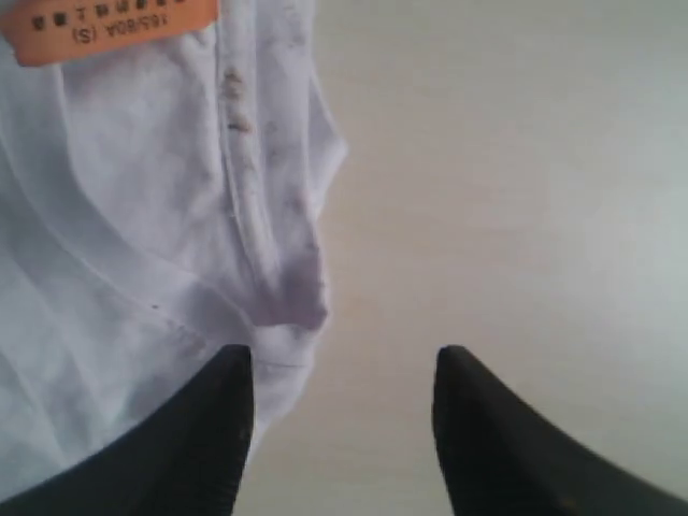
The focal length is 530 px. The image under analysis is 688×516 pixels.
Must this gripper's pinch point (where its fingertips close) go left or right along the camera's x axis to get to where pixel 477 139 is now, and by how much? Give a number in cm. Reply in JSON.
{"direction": "right", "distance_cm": 4.7}

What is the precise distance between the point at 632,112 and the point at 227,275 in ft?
0.531

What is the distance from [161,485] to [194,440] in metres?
0.012

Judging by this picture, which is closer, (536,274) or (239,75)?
(239,75)

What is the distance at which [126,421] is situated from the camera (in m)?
0.187

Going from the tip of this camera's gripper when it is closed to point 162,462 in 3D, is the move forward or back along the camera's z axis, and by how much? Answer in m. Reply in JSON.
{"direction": "back", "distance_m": 0.048}

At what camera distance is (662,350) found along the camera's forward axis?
0.777ft

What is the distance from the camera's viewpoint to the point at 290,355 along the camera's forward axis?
193mm

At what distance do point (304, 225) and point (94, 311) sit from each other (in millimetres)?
75

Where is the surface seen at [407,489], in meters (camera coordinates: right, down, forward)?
(0.028, 0.108, 0.228)

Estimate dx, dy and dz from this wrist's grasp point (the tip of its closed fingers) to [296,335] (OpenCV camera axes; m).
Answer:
(-0.018, 0.002, 0.072)

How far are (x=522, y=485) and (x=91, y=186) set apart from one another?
0.456ft

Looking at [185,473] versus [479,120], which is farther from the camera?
[479,120]

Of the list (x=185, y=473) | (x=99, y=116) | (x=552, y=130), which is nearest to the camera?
(x=185, y=473)

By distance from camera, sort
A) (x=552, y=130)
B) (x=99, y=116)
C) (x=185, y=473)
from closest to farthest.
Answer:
(x=185, y=473) → (x=99, y=116) → (x=552, y=130)

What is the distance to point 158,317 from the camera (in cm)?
18.0

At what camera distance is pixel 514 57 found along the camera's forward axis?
18.6 cm

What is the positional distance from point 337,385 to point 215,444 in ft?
0.403

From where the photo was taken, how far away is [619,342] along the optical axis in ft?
0.757

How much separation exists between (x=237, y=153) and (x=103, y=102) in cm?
3.9

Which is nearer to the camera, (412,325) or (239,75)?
(239,75)

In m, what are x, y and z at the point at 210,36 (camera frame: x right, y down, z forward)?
(-0.038, -0.058, 0.153)

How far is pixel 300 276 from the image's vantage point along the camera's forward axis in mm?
185

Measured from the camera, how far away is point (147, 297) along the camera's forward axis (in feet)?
0.574

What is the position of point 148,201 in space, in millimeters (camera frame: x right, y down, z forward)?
(-59, -11, 163)

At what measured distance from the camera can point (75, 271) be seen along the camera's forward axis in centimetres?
17.0

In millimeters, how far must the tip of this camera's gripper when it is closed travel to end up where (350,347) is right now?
85
